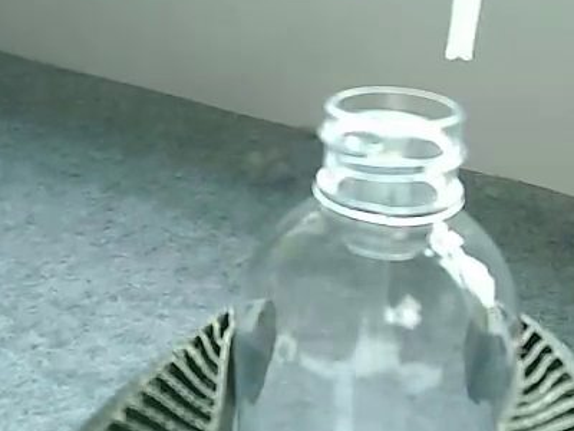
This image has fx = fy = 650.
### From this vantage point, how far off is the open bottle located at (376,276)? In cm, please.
9.7 centimetres.

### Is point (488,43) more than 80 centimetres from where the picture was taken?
no

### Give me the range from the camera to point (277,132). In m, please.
Roughly 0.535 metres.

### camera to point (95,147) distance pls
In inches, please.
Roughly 19.8 inches from the viewpoint.

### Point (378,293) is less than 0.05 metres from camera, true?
no

